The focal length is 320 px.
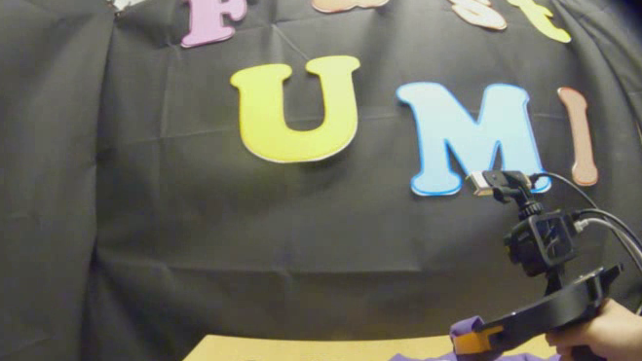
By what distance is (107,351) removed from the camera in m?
0.750

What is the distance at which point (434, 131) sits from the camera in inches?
31.21

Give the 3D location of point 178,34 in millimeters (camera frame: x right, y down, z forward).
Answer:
(-490, -671, 999)

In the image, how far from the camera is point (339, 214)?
2.543ft

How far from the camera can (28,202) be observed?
23.42 inches

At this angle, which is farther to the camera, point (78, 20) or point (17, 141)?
point (78, 20)

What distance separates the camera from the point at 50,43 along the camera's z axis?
0.699m

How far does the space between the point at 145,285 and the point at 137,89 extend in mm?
803

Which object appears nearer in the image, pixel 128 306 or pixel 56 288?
pixel 56 288

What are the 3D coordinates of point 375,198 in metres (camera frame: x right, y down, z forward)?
(0.138, 0.049, 0.774)

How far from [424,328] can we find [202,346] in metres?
0.544

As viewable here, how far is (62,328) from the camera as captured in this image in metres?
0.595

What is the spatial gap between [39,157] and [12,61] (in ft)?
1.291

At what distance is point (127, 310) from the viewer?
777 millimetres

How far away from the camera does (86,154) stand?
0.888 metres

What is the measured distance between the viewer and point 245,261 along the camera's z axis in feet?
2.541

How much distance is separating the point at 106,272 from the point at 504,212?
123.1cm

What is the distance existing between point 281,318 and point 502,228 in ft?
2.097

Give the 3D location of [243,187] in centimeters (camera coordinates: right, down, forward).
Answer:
(-21.0, 1.9, 82.4)

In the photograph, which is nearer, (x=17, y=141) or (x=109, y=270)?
(x=17, y=141)

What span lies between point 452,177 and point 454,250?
0.668 feet
